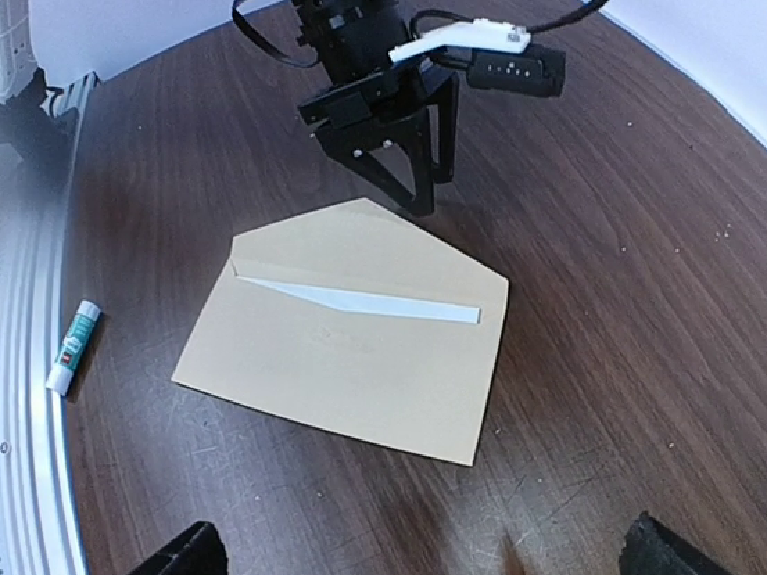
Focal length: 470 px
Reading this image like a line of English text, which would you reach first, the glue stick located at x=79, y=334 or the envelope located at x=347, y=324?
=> the glue stick
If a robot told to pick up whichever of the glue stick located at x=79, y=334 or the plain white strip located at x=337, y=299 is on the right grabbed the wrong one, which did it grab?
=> the glue stick
